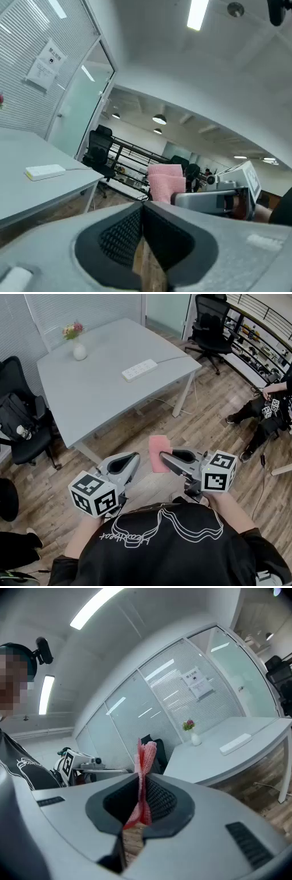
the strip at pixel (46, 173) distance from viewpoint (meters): 0.50
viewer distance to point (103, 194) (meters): 2.41
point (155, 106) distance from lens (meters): 4.54
